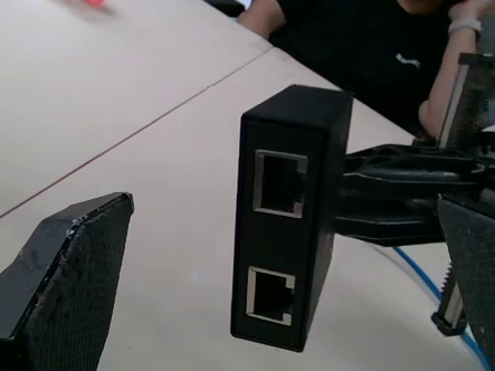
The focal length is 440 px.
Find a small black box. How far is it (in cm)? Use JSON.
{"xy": [295, 133], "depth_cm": 9.7}
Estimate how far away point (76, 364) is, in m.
0.07
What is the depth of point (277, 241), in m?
0.11
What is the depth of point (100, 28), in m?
0.43
